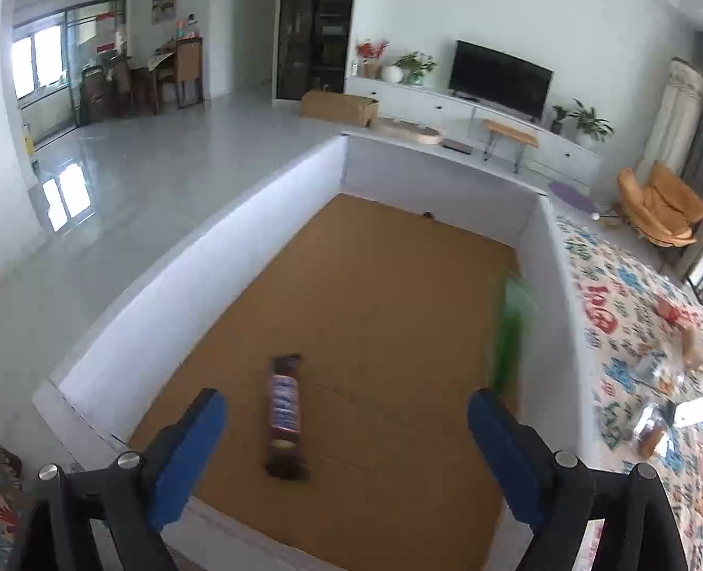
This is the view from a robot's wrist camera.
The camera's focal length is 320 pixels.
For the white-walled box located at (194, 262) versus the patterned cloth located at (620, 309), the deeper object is the patterned cloth.
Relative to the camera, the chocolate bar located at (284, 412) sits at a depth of 0.223 metres.
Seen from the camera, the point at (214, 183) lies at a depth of 1.668 metres.
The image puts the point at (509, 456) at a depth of 0.072 metres.
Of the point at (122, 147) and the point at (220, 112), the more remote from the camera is the point at (220, 112).
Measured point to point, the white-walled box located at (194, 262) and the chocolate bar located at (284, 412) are 0.136 metres apart.
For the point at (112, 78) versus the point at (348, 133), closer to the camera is the point at (348, 133).
